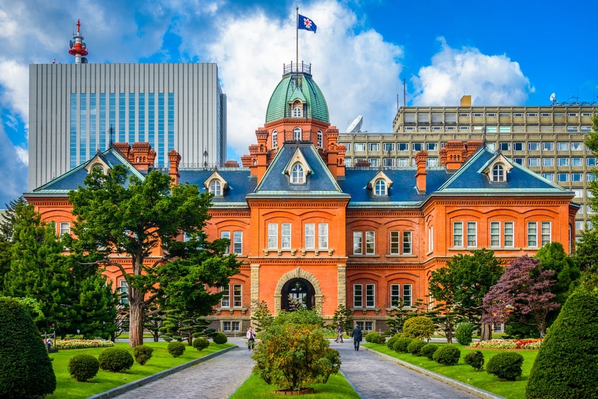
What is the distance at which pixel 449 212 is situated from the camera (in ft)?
179

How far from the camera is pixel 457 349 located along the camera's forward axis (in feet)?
93.2

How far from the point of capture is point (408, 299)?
5928 centimetres

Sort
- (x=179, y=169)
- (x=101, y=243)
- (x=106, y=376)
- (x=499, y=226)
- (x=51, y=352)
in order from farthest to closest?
(x=179, y=169), (x=499, y=226), (x=101, y=243), (x=51, y=352), (x=106, y=376)

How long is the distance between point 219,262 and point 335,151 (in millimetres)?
28050

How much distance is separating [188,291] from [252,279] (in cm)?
1925

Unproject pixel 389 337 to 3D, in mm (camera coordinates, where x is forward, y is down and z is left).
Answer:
(52531, 9978, -6572)

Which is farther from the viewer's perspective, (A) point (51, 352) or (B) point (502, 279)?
(B) point (502, 279)

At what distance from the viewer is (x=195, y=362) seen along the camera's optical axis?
32344mm

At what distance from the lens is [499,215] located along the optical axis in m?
54.7

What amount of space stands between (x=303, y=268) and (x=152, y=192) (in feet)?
65.7

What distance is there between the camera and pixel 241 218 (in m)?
59.9

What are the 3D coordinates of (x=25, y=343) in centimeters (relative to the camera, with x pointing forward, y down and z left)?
(1742, 347, 658)

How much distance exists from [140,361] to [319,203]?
2912 centimetres

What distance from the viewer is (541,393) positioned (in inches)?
635

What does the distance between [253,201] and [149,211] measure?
1907 cm

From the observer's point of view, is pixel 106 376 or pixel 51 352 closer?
pixel 106 376

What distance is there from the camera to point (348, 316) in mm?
54188

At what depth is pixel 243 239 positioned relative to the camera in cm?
5988

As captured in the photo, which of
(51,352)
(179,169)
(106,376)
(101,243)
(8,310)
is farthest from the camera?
(179,169)

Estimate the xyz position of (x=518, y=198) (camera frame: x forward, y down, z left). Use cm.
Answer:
(5438, -9, -1650)

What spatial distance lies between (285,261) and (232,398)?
3579 centimetres
